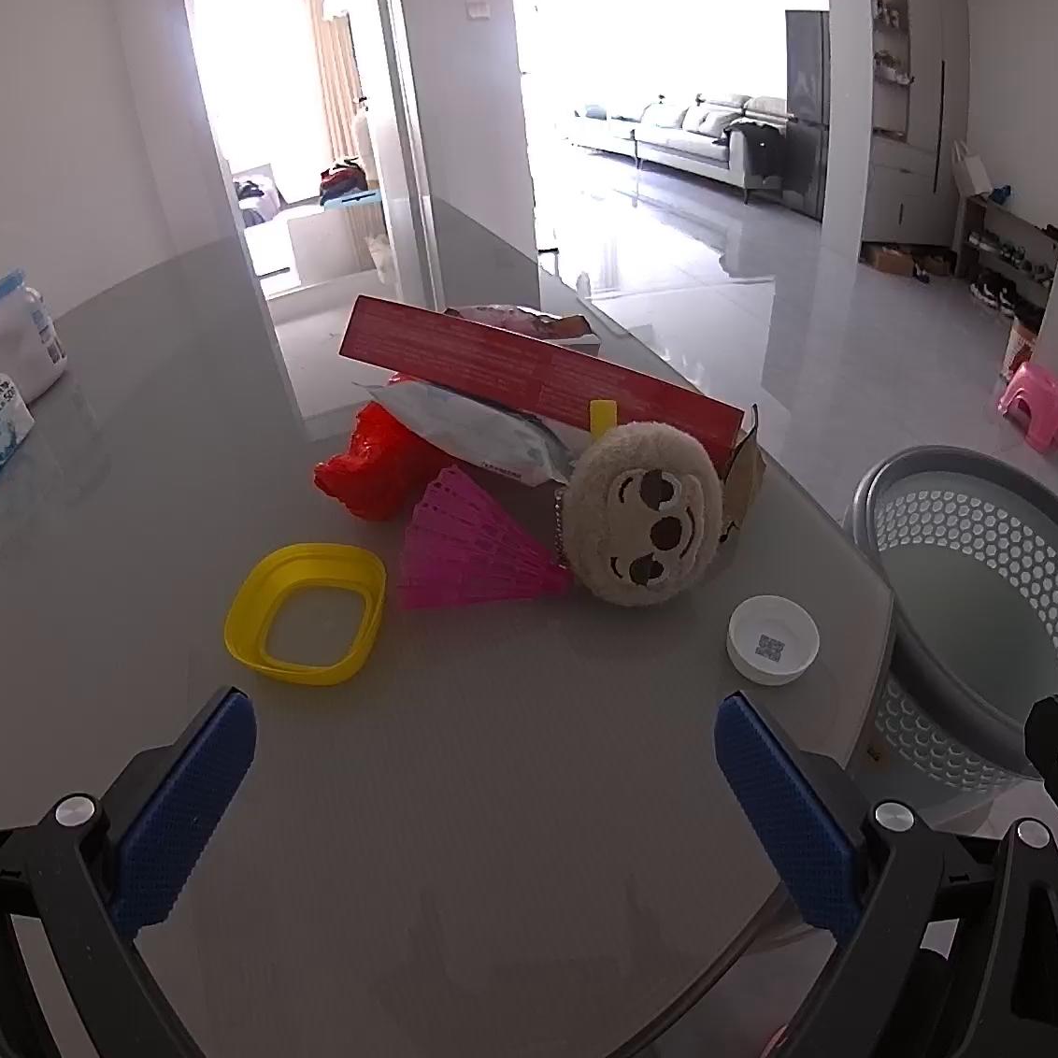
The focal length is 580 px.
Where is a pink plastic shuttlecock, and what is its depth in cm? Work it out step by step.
Pixel: (467, 550)
Edges: (477, 485), (485, 601)
Span in pixels = √((485 - 477)² + (601 - 485)²) = 116 px
Real span ≈ 5.1 cm
Distance from the camera = focal length × real span / span in pixels = 580 × 5.1 / 116 = 25.5 cm
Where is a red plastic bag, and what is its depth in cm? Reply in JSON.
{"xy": [384, 465], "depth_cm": 26.9}
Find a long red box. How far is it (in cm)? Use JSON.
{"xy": [478, 360], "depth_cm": 27.8}
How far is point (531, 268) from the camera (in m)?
0.575
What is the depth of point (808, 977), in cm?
57.0
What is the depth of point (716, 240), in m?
2.922
